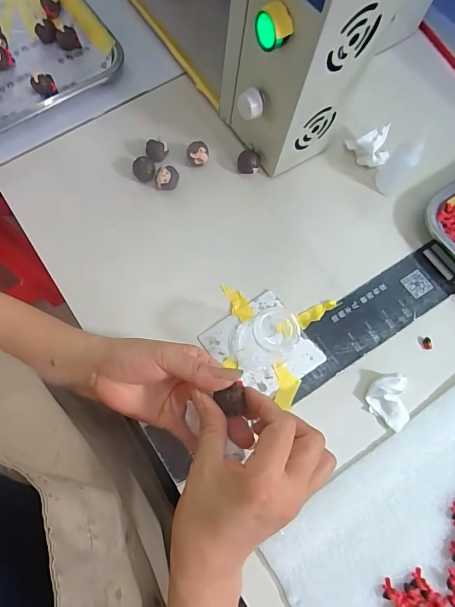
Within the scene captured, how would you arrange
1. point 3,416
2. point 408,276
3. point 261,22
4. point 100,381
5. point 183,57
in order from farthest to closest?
point 183,57
point 408,276
point 261,22
point 100,381
point 3,416

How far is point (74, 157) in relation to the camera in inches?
17.13

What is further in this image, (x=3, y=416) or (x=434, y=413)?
(x=434, y=413)

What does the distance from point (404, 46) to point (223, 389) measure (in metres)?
0.539

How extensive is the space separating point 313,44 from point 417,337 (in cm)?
28.0

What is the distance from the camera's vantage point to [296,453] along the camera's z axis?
0.236 m

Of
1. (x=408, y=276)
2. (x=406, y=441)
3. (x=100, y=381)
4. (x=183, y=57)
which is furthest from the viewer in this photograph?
(x=183, y=57)

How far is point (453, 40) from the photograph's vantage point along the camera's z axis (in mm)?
564

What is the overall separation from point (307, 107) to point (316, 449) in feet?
0.994

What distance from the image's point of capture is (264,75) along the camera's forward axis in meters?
0.376

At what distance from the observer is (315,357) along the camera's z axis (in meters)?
0.376

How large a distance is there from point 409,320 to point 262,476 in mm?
262

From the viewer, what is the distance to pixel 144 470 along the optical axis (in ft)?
1.290

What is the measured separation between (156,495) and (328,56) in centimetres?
44.0

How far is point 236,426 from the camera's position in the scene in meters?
0.267

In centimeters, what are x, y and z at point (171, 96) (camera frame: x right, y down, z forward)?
(-7.4, -25.7, 48.2)

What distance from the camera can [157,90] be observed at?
0.480 m

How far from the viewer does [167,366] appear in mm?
267

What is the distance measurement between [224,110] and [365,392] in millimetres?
349

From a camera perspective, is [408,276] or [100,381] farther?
[408,276]

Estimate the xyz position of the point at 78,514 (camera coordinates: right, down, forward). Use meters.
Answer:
(-0.086, 0.122, 0.199)

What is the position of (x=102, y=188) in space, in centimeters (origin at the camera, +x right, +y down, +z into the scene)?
(-14.7, -13.1, 42.7)

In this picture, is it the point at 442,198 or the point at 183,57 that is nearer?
the point at 442,198
